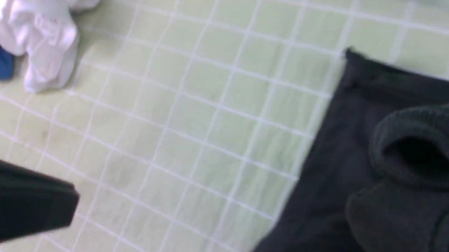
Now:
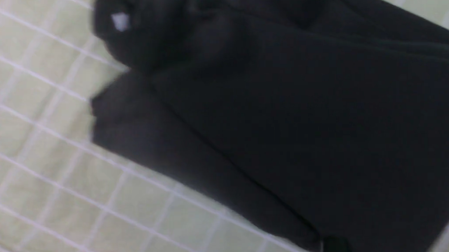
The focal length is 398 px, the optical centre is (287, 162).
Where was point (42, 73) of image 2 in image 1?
[183, 220]
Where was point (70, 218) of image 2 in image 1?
out of view
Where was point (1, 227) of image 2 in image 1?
out of view
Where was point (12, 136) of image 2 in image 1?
out of view
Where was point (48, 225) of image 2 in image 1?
out of view
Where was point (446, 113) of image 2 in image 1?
out of view
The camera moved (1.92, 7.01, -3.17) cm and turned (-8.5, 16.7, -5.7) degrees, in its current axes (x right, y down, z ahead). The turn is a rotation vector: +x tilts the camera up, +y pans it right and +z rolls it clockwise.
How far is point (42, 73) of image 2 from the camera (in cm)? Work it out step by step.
Same point in image 1: (183, 220)
Lens distortion: small
Without the rotation = (183, 220) rotated by (8.5, -16.7, 5.7) degrees = (43, 146)
Parallax in y = 146 − 73 = 73 px
Pixels from centre = 146 − 162 = -16 px
Depth = (focal length × move down − pixels from centre × move ahead) / parallax = (398 × 7.01 − (-16) × (-3.17)) / 73 = (2789.98 − 50.72) / 73 = 2739.26 / 73 = 37.5 cm
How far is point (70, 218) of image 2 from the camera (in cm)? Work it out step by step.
Same point in image 1: out of view, so can't triangulate
Estimated depth ≈ 36.7 cm
